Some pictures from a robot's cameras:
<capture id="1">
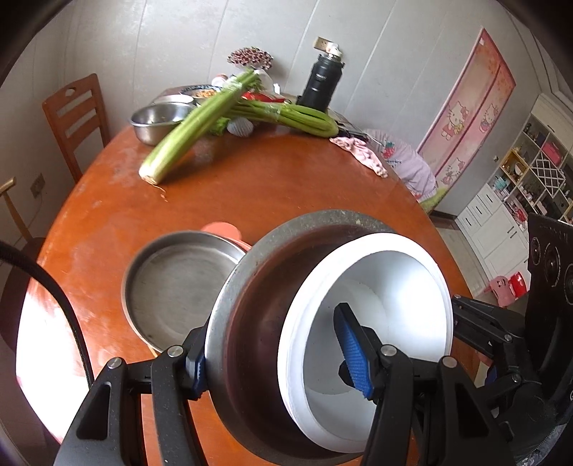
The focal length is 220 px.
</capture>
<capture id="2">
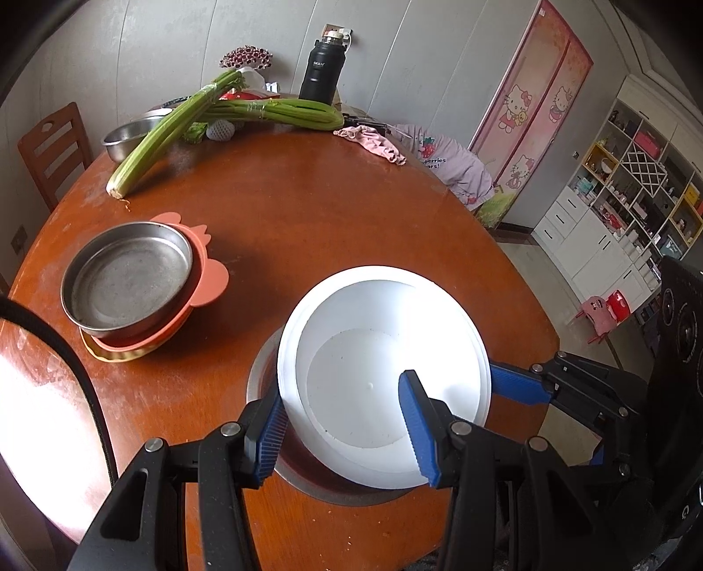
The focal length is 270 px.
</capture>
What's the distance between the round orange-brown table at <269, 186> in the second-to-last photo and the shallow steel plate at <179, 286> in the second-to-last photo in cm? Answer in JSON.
{"answer_cm": 25.2}
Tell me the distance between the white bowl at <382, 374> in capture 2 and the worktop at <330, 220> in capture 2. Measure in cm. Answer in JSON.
{"answer_cm": 26.0}
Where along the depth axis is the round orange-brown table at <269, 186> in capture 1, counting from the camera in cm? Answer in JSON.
{"answer_cm": 38.7}
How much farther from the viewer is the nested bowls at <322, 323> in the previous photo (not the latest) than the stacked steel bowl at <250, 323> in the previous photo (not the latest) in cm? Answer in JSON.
{"answer_cm": 2.1}
